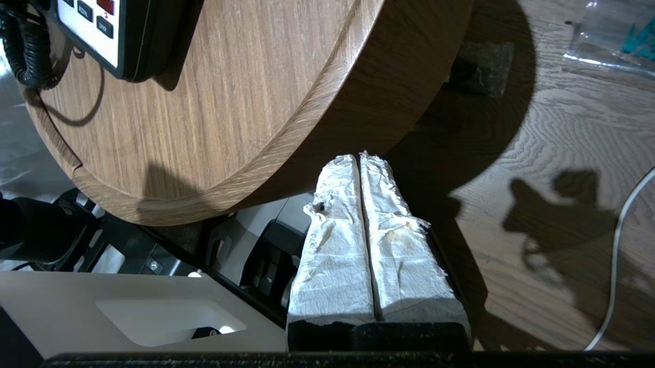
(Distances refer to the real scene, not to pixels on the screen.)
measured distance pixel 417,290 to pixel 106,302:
10.2 in.
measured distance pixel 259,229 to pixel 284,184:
18.0 in.
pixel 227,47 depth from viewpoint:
7.4 in.
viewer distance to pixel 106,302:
9.6 in.
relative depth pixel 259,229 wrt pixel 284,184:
17.2 in.
